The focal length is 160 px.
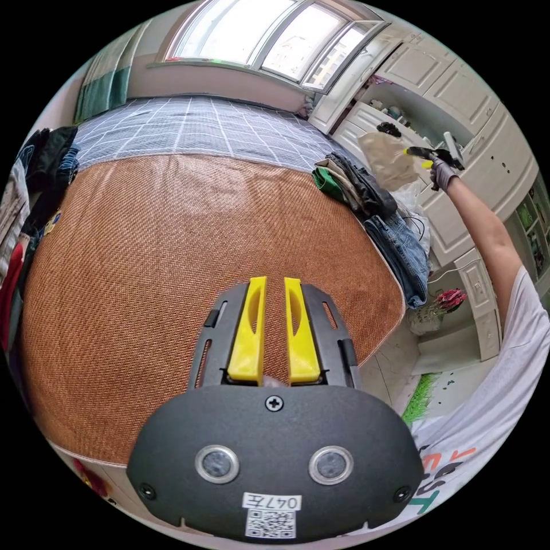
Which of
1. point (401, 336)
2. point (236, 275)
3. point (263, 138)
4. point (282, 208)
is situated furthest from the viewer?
point (401, 336)

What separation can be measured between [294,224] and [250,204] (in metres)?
0.26

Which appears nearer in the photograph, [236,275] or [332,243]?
[236,275]

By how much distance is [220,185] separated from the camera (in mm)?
752

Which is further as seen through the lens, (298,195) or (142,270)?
(298,195)

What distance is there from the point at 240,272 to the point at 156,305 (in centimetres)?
31.2

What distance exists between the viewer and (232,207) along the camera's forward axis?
71.9cm

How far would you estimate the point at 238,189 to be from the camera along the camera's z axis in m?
0.79

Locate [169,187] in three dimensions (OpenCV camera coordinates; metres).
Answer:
(-0.525, -0.449, 0.604)

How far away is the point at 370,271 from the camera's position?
968 millimetres

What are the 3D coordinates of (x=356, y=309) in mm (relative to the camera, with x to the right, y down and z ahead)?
(395, 146, 754)

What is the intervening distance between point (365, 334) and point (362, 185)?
3.898 feet

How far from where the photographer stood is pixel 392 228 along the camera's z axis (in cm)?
117.0

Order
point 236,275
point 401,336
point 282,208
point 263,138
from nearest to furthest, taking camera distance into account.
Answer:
1. point 236,275
2. point 282,208
3. point 263,138
4. point 401,336

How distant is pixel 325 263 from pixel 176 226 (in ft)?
2.31

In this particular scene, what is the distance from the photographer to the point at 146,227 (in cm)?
48.4

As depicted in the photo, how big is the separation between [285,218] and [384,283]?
80.4 cm

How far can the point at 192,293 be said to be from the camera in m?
0.47

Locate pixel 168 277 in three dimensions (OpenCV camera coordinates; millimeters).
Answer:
(-352, -12, 455)

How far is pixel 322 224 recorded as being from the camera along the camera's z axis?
96.9cm

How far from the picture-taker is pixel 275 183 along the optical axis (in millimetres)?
976

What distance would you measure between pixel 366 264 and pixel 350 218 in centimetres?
45.3

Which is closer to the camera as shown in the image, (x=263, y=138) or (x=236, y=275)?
(x=236, y=275)
